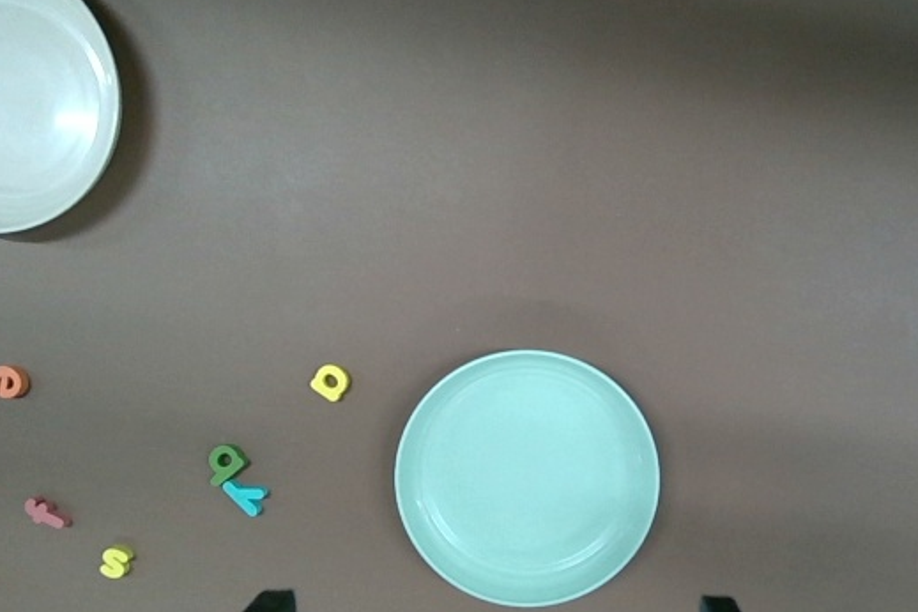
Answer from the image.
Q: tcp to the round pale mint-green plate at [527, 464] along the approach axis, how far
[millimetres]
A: Depth-wise, along the approach, the round pale mint-green plate at [527, 464] lies in front of the fingers by 367 mm.
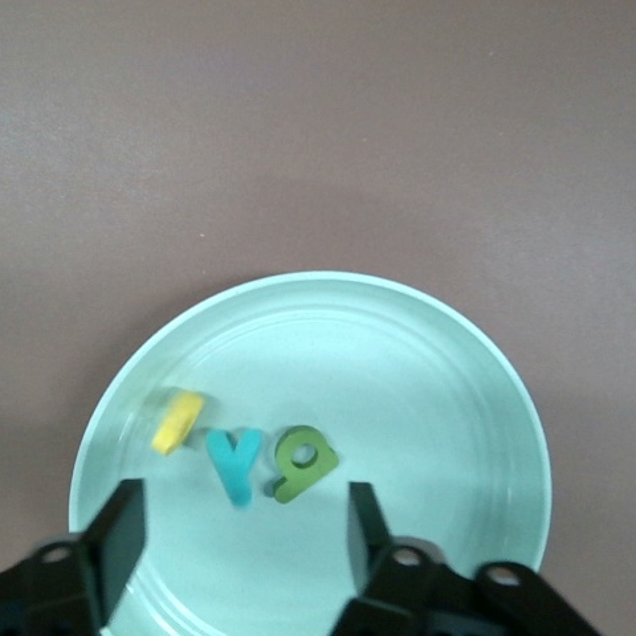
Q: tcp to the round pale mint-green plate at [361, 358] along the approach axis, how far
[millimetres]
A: Depth-wise, along the approach, the round pale mint-green plate at [361, 358] lies in front of the fingers by 67 mm.
